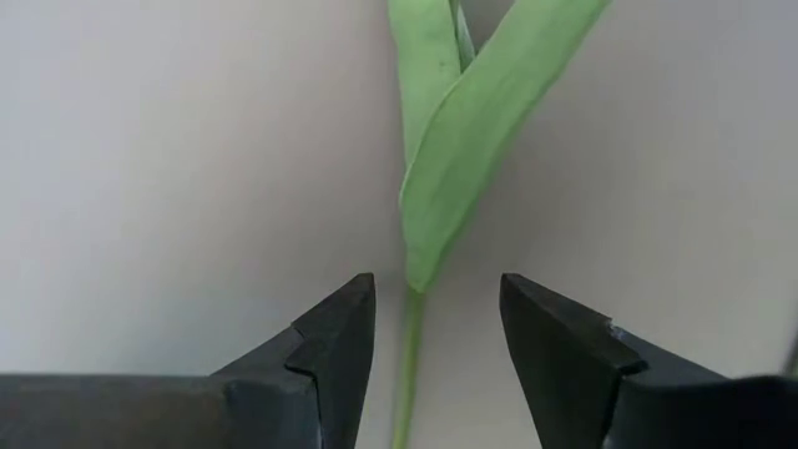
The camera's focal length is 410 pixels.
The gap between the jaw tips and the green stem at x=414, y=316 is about 2 cm.
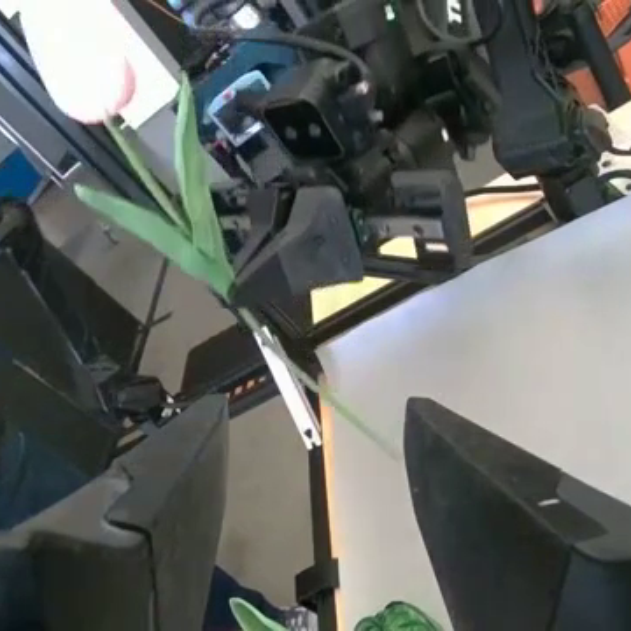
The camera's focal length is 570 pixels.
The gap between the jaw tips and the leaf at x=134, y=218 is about 18 cm.
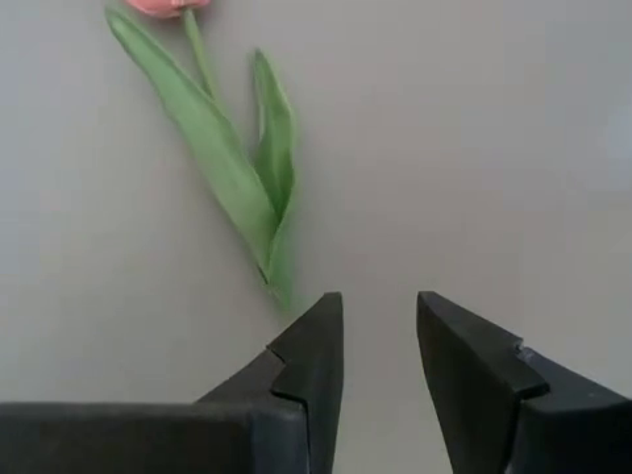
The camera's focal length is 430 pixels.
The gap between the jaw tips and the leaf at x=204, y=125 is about 9 cm.
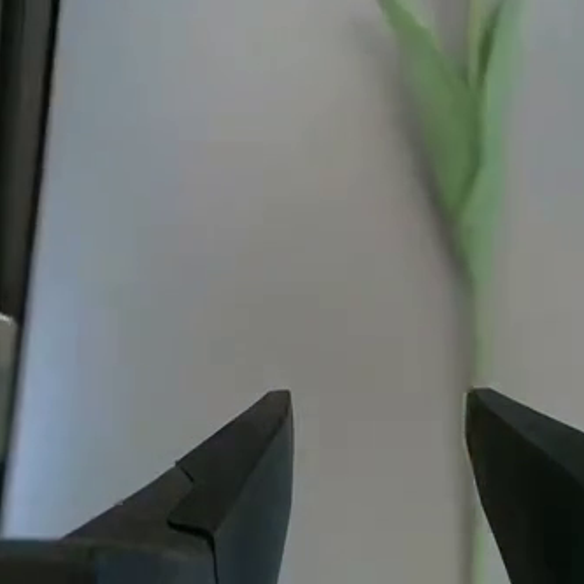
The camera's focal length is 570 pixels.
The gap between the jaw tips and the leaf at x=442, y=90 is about 12 cm.
